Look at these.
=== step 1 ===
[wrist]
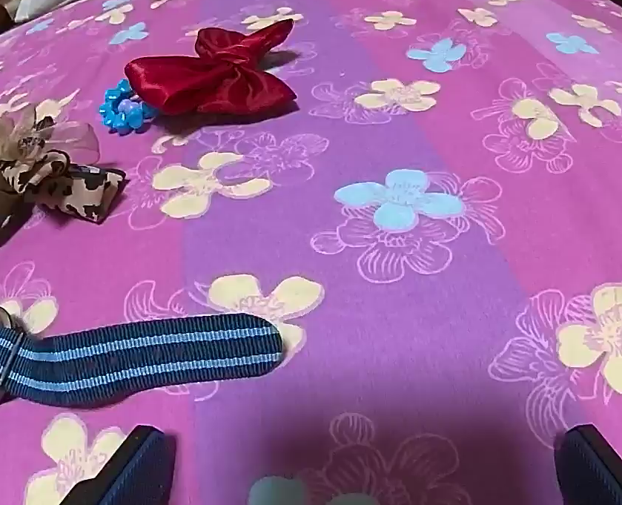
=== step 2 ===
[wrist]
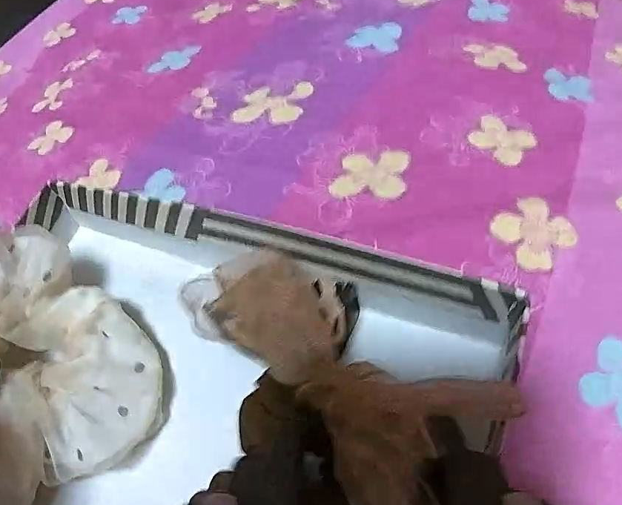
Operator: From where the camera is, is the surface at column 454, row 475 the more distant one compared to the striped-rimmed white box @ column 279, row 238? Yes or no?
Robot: No
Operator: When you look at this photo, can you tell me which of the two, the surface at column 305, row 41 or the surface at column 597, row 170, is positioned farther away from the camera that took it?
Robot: The surface at column 305, row 41
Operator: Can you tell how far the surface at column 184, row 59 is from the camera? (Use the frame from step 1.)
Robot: About 0.213 m
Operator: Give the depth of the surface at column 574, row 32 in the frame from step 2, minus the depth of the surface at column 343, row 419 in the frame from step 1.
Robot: 0.179 m
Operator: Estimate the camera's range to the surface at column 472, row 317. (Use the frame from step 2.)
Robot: About 0.149 m
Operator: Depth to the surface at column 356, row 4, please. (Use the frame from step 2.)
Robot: About 0.341 m
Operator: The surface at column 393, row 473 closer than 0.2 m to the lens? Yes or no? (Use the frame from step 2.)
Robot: Yes
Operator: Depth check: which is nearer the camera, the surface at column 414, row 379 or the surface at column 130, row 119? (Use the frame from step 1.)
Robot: The surface at column 414, row 379
